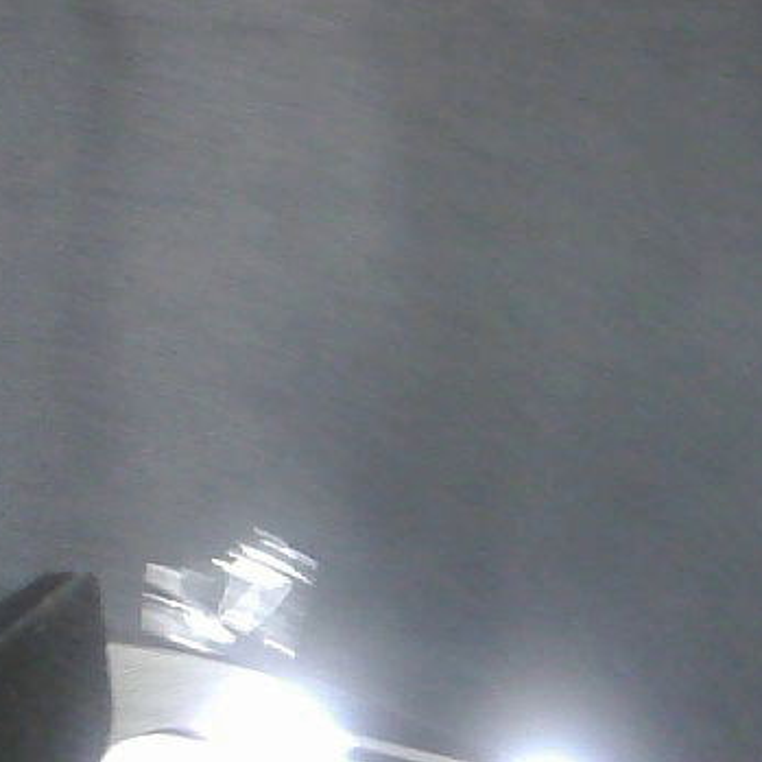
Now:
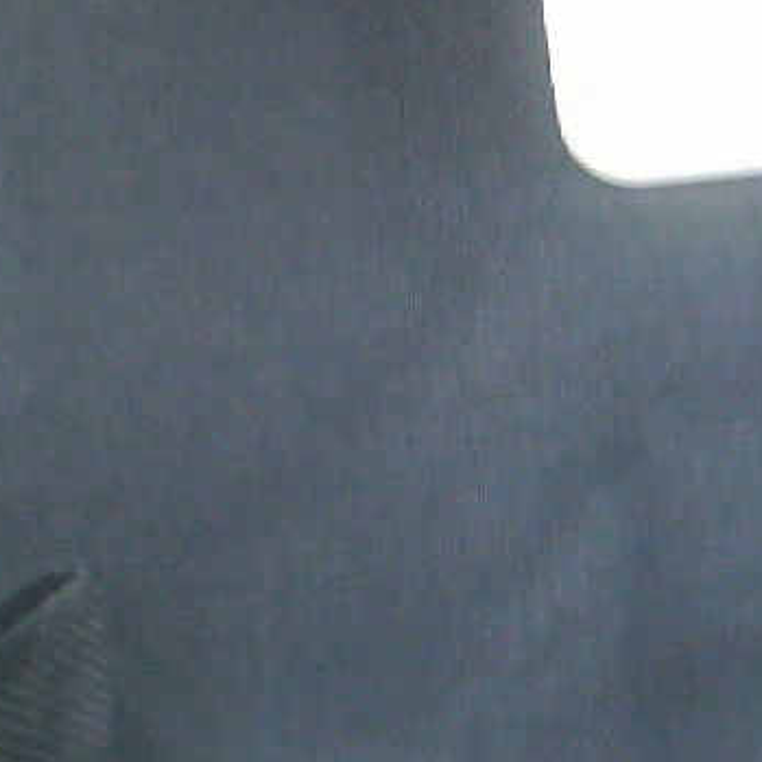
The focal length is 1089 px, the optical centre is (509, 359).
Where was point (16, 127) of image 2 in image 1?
[412, 77]
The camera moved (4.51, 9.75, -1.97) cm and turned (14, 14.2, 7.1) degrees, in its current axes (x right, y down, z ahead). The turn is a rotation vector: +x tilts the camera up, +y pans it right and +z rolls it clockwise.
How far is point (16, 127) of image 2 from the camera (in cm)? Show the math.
In image 1: (412, 77)
Lens distortion: small
Corrected for the turn = (412, 77) rotated by (-14, -14.2, -7.1) degrees = (116, 373)
Parallax in y = 373 − 127 = 246 px
Pixels from centre = 373 − 359 = 14 px
Depth = (focal length × move down − pixels from centre × move ahead) ÷ parallax = (1089 × 9.75 − 14 × (-1.97)) ÷ 246 = (10617.75 − (-27.58)) ÷ 246 = 10645.33 ÷ 246 = 43.3 cm
